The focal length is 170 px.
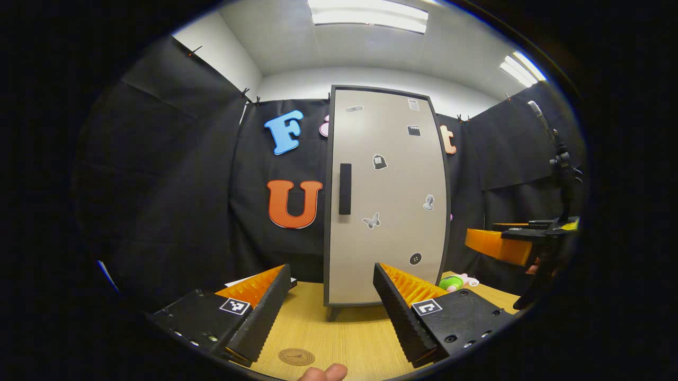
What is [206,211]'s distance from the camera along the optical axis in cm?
68.4

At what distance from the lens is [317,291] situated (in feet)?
2.216

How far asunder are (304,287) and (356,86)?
1.031 m

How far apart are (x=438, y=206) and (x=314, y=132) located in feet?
2.927

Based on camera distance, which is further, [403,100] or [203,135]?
[203,135]

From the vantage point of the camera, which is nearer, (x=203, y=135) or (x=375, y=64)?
(x=203, y=135)

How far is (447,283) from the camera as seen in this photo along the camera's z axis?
47.6 centimetres

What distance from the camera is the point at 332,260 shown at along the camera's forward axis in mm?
420

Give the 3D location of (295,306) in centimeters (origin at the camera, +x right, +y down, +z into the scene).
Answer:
(-16.6, 52.6, 50.8)

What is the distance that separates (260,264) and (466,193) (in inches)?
59.27

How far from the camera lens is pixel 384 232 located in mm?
430

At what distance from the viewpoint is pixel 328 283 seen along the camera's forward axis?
0.412 m

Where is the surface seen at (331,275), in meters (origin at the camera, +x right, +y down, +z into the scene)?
(-0.017, 0.267, 0.414)

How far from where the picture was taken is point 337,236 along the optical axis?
429 mm

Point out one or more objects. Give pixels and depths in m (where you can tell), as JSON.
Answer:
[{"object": "coaster", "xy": [296, 356]}, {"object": "table", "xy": [349, 333]}, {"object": "cabinet", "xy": [386, 196], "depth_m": 0.444}]

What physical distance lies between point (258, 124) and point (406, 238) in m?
1.156

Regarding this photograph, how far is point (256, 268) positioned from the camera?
800 mm

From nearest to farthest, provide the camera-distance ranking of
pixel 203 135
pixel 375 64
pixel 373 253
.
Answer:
pixel 373 253 < pixel 203 135 < pixel 375 64
